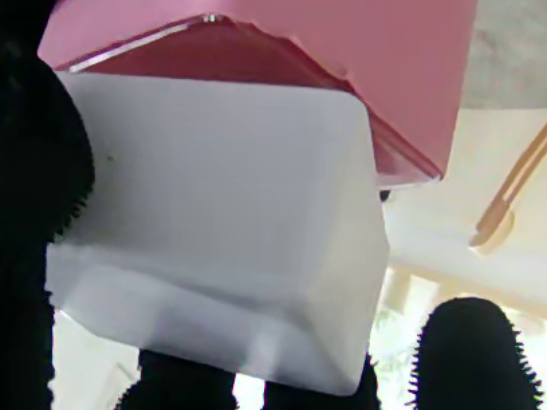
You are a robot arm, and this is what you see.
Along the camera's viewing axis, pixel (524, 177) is 680 millimetres out.
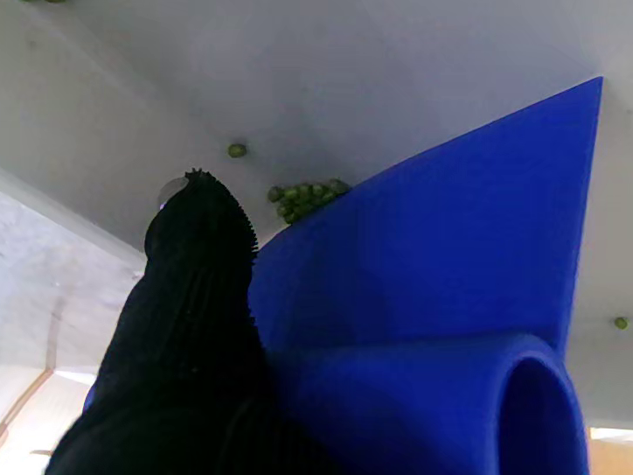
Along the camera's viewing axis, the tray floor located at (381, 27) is 111 millimetres out.
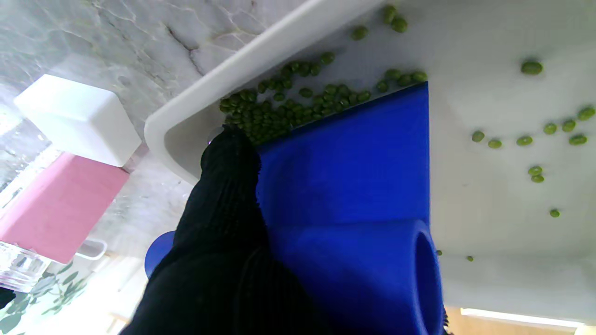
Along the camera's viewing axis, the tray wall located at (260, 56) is 79 millimetres out.
